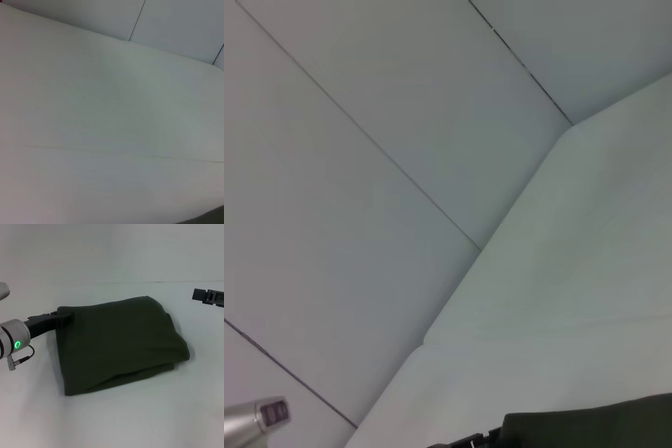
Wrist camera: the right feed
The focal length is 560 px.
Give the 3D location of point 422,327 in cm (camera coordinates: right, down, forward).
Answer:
(-4.5, 18.1, 99.6)

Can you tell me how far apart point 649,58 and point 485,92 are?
322mm

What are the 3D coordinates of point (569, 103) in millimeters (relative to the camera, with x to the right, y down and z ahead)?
(259, -255, 1195)

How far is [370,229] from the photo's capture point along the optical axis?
0.98 meters

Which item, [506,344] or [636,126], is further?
[636,126]

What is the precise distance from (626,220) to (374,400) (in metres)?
0.50

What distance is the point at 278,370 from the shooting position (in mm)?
869

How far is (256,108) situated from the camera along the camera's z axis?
92.3 cm

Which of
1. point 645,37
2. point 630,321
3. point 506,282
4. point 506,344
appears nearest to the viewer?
point 630,321

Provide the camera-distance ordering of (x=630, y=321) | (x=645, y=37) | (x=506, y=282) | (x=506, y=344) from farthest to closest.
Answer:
(x=645, y=37), (x=506, y=282), (x=506, y=344), (x=630, y=321)

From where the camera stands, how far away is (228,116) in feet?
2.95

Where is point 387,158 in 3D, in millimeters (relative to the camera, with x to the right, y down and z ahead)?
(-107, -118, 1021)

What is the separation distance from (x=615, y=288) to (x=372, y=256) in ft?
1.56

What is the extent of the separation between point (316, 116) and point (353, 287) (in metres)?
0.29

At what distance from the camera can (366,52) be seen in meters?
1.04

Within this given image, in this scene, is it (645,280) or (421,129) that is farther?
(421,129)

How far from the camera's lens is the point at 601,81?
1.10 meters

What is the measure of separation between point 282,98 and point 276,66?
0.05 meters

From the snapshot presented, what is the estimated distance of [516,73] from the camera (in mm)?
1189

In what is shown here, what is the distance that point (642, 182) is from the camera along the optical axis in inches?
30.14

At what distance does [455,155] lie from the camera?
3.586ft

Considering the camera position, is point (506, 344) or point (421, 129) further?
point (421, 129)

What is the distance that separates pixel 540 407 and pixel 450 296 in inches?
18.93
